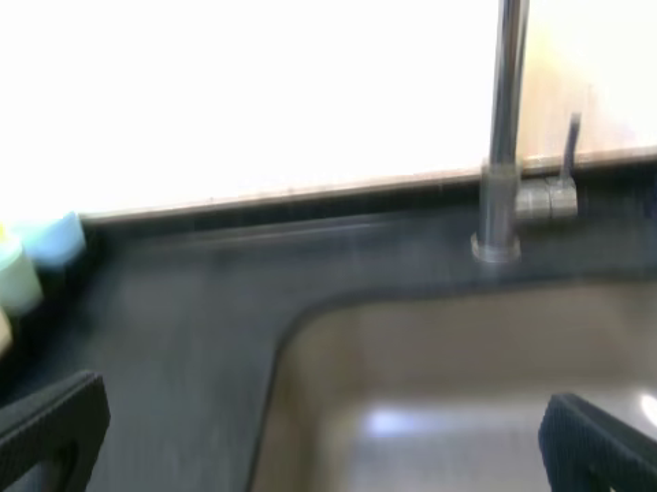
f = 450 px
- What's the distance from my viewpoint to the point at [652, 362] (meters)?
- Roughly 0.380 m
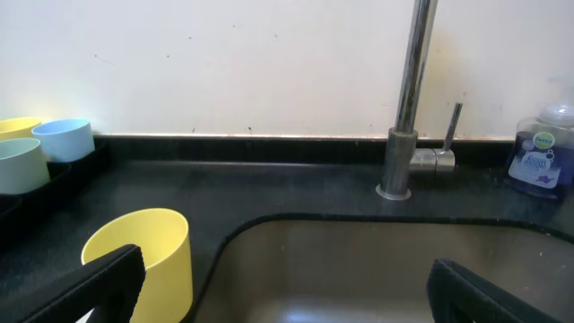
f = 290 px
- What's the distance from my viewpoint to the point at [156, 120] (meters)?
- Roughly 0.514 m
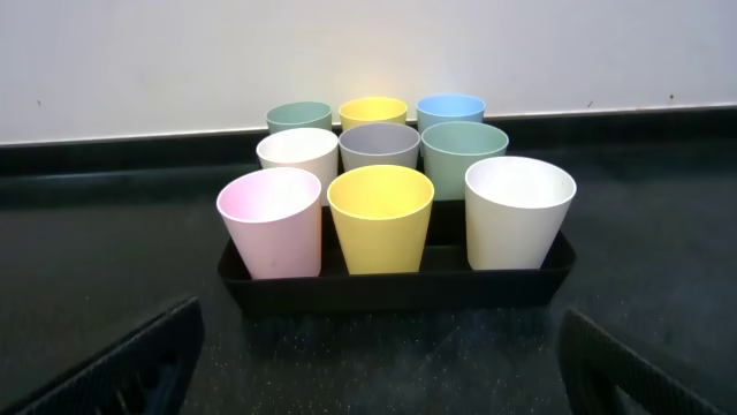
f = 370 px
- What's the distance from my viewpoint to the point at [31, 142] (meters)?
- Roughly 0.527 m
